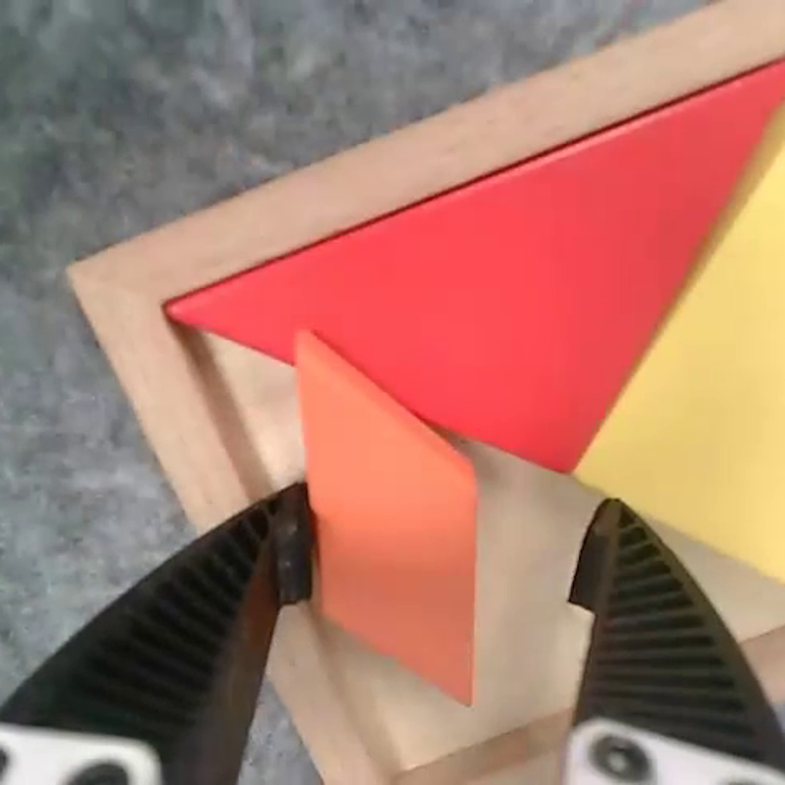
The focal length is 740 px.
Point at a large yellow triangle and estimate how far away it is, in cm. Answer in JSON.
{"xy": [730, 440], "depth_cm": 12.4}
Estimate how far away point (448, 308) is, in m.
0.115
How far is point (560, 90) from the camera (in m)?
0.106
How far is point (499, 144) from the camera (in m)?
0.108
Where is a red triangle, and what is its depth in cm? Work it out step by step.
Pixel: (501, 303)
Endpoints: (479, 181), (585, 447)
Size in the image = √((585 - 479)² + (447 - 181)²) = 286 px
Physical size ≈ 4.7 cm
Depth = focal length × physical size / size in the image = 740 × 4.7 / 286 = 12.2 cm
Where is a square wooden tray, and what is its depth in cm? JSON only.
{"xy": [215, 401], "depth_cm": 11.7}
